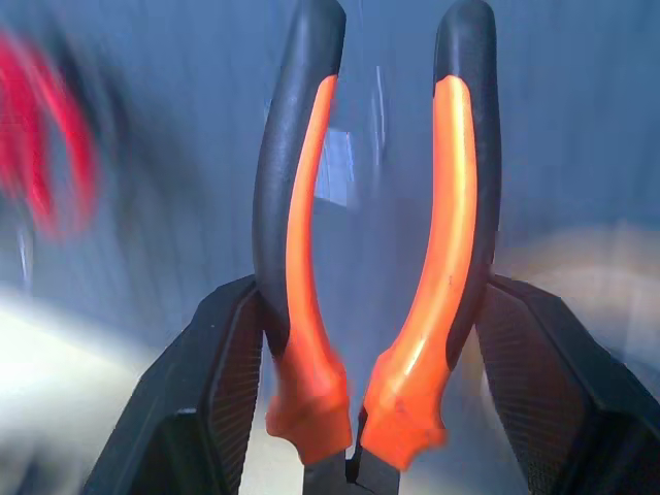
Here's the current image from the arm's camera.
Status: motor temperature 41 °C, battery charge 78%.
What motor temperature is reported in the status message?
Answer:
41 °C
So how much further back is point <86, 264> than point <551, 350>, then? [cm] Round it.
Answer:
25 centimeters
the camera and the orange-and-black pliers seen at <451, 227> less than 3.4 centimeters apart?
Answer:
no
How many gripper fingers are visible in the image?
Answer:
There are two gripper fingers visible.
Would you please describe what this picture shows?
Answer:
A pair of pliers with orange and black handles is seen up close between two dark gripper fingers, with a blurred blue surface and a red object behind it.
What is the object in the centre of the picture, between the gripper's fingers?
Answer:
Orange-and-black pliers
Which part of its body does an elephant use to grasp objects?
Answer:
An elephant uses its trunk to grasp objects.
